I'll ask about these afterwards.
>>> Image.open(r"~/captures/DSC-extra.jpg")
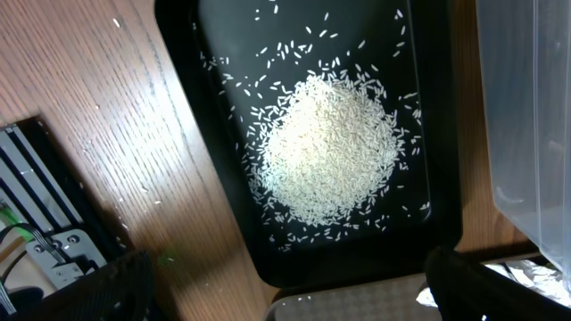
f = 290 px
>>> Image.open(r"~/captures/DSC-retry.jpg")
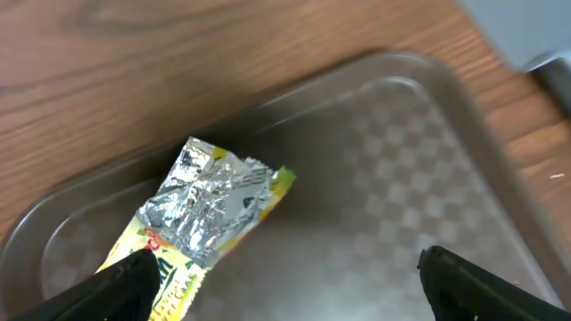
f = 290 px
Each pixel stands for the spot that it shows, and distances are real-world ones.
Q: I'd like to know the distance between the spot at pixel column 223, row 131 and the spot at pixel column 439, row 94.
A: 15.1 cm.
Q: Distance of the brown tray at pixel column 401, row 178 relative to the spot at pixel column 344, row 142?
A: 4.4 cm.
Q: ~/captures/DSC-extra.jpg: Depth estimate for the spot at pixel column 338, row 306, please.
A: 33.8 cm.
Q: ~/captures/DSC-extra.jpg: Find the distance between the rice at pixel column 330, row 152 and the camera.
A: 26.3 cm.
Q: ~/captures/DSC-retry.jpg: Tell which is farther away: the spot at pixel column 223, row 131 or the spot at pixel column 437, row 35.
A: The spot at pixel column 437, row 35.
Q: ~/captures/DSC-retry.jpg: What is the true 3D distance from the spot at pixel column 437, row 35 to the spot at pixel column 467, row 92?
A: 5.0 cm.
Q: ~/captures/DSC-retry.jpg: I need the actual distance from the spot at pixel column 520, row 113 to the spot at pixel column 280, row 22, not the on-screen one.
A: 18.4 cm.
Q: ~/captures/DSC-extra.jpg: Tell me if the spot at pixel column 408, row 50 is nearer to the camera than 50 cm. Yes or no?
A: Yes.
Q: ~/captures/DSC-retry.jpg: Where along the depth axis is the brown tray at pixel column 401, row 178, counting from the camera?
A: 19.0 cm.
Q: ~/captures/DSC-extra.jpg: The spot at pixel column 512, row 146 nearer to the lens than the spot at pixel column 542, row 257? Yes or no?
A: Yes.
